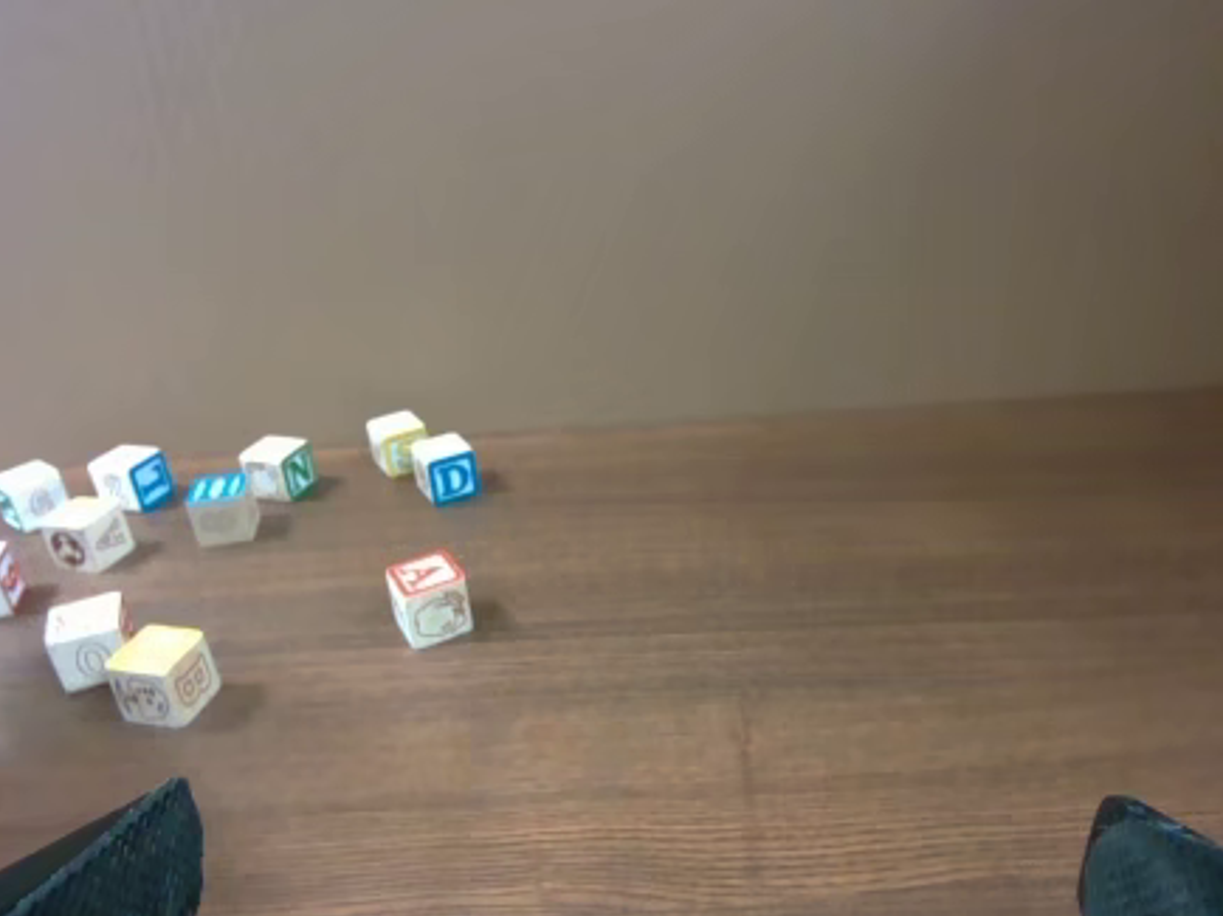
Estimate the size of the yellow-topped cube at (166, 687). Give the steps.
Physical size ≈ 4.7 cm
Edges: (144, 626), (181, 726)
Size in pixels = √((181 - 144)² + (726 - 626)²) = 107 px
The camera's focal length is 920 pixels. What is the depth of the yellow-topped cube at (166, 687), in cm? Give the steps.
Distance = focal length × physical size / size in pixels = 920 × 4.7 / 107 = 40.4 cm
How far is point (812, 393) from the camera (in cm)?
63.9
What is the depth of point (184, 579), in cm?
48.8
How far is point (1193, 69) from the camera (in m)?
0.550
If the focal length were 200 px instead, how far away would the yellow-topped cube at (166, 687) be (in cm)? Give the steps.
Distance = focal length × physical size / size in pixels = 200 × 4.7 / 107 = 8.8 cm
